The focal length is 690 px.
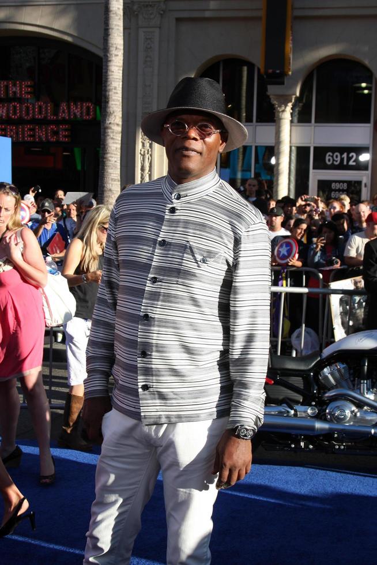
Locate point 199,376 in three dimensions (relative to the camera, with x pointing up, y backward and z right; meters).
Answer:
(-0.35, -2.53, 0.04)

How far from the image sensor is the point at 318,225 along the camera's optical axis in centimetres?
1095

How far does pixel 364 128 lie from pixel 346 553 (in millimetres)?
19654

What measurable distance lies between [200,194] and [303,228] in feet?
23.5

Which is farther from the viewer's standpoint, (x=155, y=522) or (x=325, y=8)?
(x=325, y=8)

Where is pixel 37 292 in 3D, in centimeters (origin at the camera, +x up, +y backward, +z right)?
(-7, -491, -108)

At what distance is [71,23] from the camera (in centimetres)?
2262

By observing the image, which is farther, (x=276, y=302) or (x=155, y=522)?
(x=276, y=302)

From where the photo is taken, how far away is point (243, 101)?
22875 mm

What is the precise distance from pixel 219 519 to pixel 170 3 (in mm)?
20110

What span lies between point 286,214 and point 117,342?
10.3m

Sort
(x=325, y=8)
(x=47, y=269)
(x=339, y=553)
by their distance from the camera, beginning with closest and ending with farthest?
1. (x=339, y=553)
2. (x=47, y=269)
3. (x=325, y=8)

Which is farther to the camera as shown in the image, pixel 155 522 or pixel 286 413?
pixel 286 413

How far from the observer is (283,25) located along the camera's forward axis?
800 inches

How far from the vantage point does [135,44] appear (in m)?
21.8

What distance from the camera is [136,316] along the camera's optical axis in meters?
2.58

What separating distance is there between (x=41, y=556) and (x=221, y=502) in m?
1.35

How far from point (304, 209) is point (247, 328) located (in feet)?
34.0

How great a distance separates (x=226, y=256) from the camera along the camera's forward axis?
2.53 metres

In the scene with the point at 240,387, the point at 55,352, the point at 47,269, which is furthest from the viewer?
the point at 55,352

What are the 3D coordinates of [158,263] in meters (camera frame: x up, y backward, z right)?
(0.07, -2.55, -0.11)

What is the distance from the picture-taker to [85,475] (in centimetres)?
505

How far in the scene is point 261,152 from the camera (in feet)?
74.3
